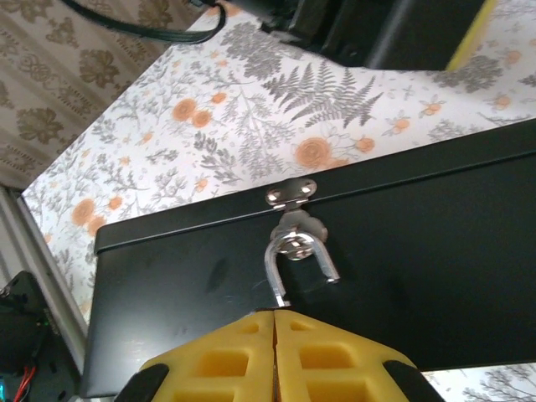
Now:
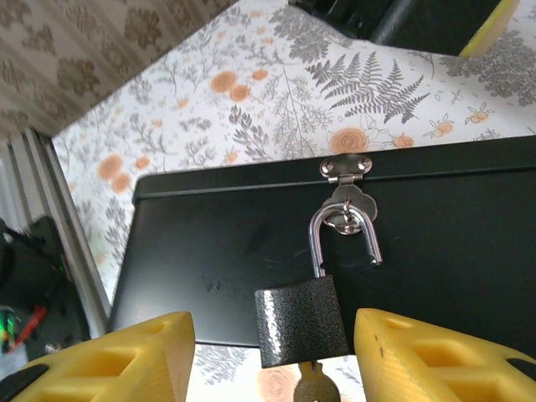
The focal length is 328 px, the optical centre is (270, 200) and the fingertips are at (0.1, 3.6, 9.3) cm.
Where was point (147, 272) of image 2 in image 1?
[115, 324]
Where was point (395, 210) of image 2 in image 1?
[343, 228]
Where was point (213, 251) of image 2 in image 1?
[175, 295]
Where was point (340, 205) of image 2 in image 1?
[289, 232]
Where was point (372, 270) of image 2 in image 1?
[332, 289]
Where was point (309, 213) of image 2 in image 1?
[262, 242]
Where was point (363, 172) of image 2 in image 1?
[308, 195]
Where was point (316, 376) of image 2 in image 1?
out of view
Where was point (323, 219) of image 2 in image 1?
[277, 248]
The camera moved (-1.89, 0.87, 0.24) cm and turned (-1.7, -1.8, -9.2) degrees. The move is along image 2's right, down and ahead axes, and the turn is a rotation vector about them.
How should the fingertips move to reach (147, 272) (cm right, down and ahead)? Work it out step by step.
Match in image 1: (115, 324)
Lens distortion: small
Without the rotation = (115, 324) rotated by (1.7, 1.8, 9.2) degrees = (112, 286)
Parallax in x = 112 − 147 = -35 px
Pixels from centre = 112 − 270 = -158 px
Depth = (focal length × move right − pixels from centre × move ahead) / parallax = (328 × (-1.89) − (-158) × 0.24) / (-35) = (-619.92 − (-37.92)) / (-35) = -582 / (-35) = 16.6 cm
Right of the camera = (x − centre x) × depth / focal length = (147 − 270) × 16.6 / 328 = -6.2 cm
Down from the camera = (y − centre y) × depth / focal length = (272 − 200) × 16.6 / 328 = 3.6 cm
Offset = (right, down, depth) − fingertips = (-6.2, 3.6, 16.6) − (0.1, 3.6, 9.3) = (-6.3, 0.0, 7.3) cm
Between the fingers? no
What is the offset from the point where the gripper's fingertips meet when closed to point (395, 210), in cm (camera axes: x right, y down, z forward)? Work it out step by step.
Match in image 1: (343, 228)
Lens distortion: small
Without the rotation = (343, 228) rotated by (1.7, 1.8, 9.2) degrees = (349, 231)
Parallax in x = 349 − 395 = -46 px
Pixels from centre = 349 − 270 = 79 px
Depth = (focal length × move right − pixels from centre × move ahead) / parallax = (328 × (-1.89) − 79 × 0.24) / (-46) = (-619.92 − 18.96) / (-46) = -638.88 / (-46) = 13.9 cm
Right of the camera = (x − centre x) × depth / focal length = (395 − 270) × 13.9 / 328 = 5.3 cm
Down from the camera = (y − centre y) × depth / focal length = (210 − 200) × 13.9 / 328 = 0.4 cm
Offset = (right, down, depth) − fingertips = (5.3, 0.4, 13.9) − (0.1, 3.6, 9.3) = (5.2, -3.2, 4.6) cm
Between the fingers? no
